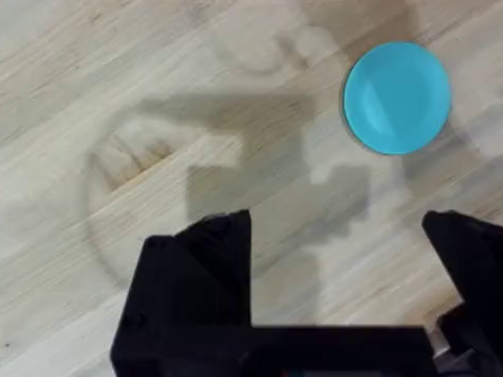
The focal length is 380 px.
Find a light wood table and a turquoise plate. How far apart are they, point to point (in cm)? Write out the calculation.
Light wood table: at (46, 95), depth ≈ 36.7 cm
Turquoise plate: at (398, 96), depth ≈ 39.8 cm
Offset in the image plane ≈ 35.1 cm
Depth offset = 39.8 − 36.7 = 3.1 cm
Total distance = √(offset in the image plane² + depth offset²) = √(35.1² + 3.1²) = 35.2 cm
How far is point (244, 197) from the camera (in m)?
0.399
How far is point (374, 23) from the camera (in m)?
0.392
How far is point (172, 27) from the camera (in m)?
0.372
